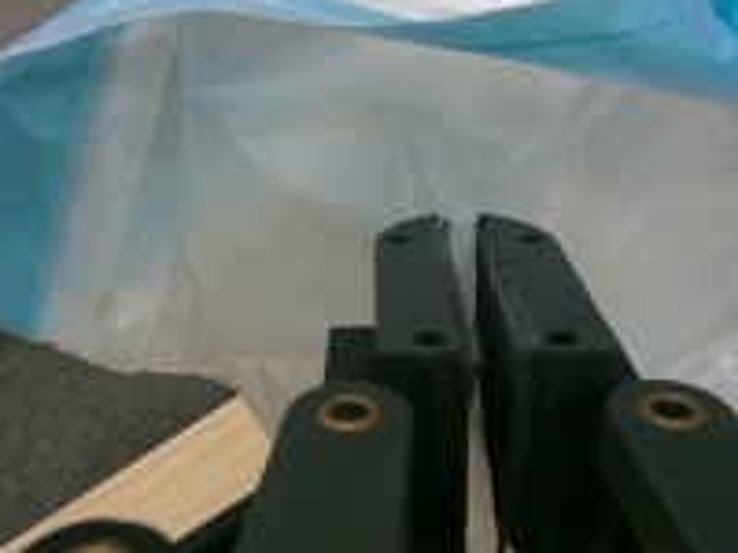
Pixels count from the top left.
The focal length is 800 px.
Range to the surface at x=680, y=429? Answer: About 6.8 cm from the camera.
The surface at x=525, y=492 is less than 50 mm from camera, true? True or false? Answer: False
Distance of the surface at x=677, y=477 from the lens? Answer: 6.3 cm or so.
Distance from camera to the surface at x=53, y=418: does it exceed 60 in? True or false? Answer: False
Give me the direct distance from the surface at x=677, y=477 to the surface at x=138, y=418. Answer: Close to 117.1 cm.
